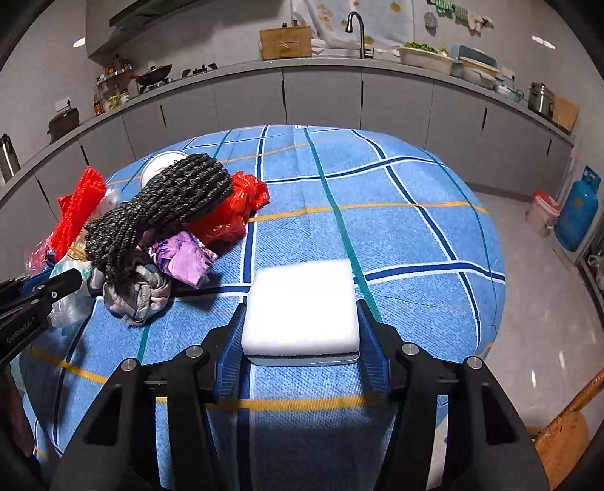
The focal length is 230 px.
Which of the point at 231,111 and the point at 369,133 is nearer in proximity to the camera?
the point at 369,133

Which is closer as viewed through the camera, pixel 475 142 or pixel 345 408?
pixel 345 408

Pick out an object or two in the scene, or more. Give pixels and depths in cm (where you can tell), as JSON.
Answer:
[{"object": "wicker basket", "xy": [559, 434]}, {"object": "blue gas cylinder", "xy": [576, 208]}, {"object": "white foam block", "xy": [300, 287], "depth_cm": 11.9}]

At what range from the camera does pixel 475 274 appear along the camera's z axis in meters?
0.145

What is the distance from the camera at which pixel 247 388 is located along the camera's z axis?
0.100m

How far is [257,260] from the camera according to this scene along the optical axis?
17.3 centimetres

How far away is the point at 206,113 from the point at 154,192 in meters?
1.402

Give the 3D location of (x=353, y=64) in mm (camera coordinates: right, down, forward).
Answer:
(282, -957, 912)

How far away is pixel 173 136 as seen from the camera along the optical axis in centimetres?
129.8

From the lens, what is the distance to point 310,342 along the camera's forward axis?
96mm

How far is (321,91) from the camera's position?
1.058m

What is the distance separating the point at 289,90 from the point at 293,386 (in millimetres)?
1345

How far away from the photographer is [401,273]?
0.480 feet

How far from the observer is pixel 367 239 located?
174mm

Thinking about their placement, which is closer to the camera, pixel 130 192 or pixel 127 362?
pixel 127 362

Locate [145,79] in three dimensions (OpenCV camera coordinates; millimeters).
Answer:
(-1138, -1242, 1094)

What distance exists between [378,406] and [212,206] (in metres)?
0.153

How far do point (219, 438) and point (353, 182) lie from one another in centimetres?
24.8
